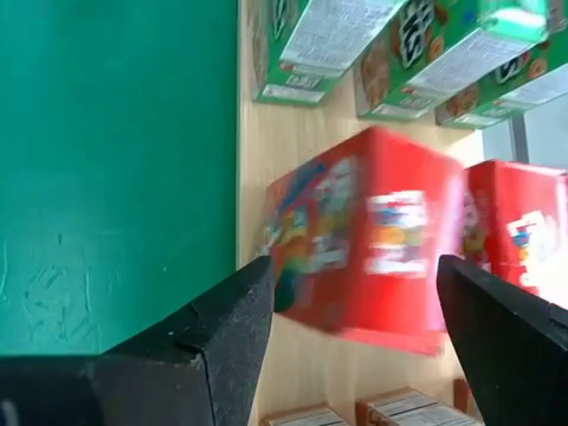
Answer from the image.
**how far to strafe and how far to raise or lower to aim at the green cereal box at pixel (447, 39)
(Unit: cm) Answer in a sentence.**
Adjust 4.4 cm to the right and 6.7 cm up.

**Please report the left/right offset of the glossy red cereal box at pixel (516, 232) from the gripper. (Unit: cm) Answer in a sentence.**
It comes to 6.1 cm to the right.

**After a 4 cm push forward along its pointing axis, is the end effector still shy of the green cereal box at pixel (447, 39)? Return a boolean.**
True

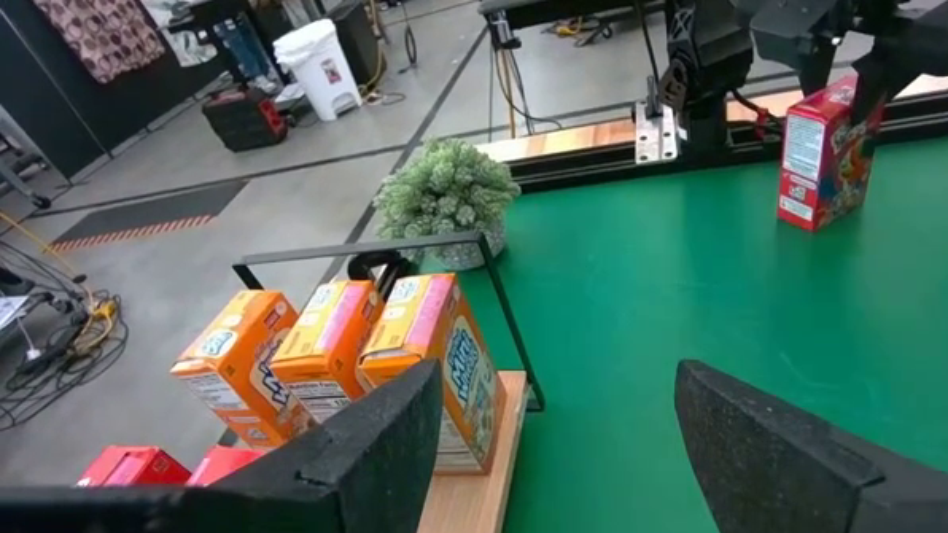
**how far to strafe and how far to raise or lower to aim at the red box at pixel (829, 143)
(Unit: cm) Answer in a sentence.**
Adjust 25.7 cm to the right and 2.5 cm up.

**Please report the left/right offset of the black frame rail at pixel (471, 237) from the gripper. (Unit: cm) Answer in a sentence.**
It comes to 3.7 cm to the left.

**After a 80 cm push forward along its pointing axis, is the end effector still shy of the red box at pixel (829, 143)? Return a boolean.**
False

